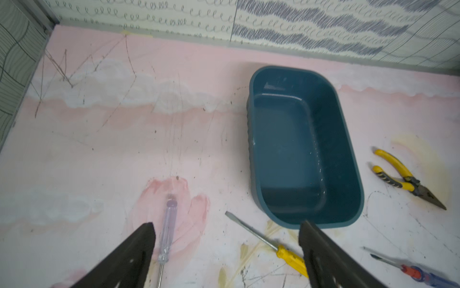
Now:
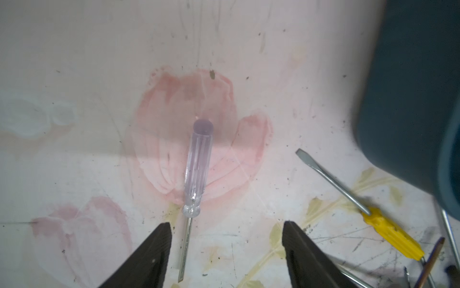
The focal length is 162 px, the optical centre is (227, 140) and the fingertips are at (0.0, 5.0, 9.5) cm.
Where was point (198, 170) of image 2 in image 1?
[167, 230]
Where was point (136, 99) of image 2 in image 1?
[138, 194]
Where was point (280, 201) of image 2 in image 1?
[221, 249]
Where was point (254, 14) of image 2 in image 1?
[195, 151]
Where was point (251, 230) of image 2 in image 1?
[204, 276]
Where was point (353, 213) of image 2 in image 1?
[271, 253]
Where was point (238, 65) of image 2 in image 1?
[189, 172]
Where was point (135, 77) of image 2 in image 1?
[139, 183]
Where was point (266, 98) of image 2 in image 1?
[204, 186]
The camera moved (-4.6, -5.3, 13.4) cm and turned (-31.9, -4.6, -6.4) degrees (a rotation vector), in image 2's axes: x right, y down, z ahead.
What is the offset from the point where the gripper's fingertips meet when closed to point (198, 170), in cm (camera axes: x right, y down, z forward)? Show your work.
Same point in image 1: (167, 230)
Lens distortion: small, but non-square pixels can throw off triangulation
Estimated depth ≈ 13.9 cm
Right of the camera ≈ -2.5 cm
Down from the camera ≈ 2.4 cm
From the fingertips = (right, down, depth) - fingertips = (-2.5, 2.4, 13.9) - (0.0, 5.0, 9.5) = (-2.5, -2.6, 4.4) cm
Between the fingers? no
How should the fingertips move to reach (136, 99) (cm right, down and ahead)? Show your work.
Same point in image 1: (138, 194)
Lens distortion: small
Without the rotation = (138, 194) rotated by (31.9, 4.6, 6.4) degrees = (155, 92)
Shift in x = 155 - 136 = 19 px
Pixels from centre = 155 - 227 = -72 px
Depth = (focal length · move right - pixels from centre · move ahead) / shift = (162 · (-4.6) - (-72) · 13.4) / 19 = (-745.2 - (-964.8)) / 19 = 219.6 / 19 = 11.6 cm
Right of the camera ≈ -6.5 cm
Down from the camera ≈ -2.7 cm
From the fingertips = (right, down, depth) - fingertips = (-6.5, -2.7, 11.6) - (0.0, 5.0, 9.5) = (-6.5, -7.7, 2.1) cm
Between the fingers? no
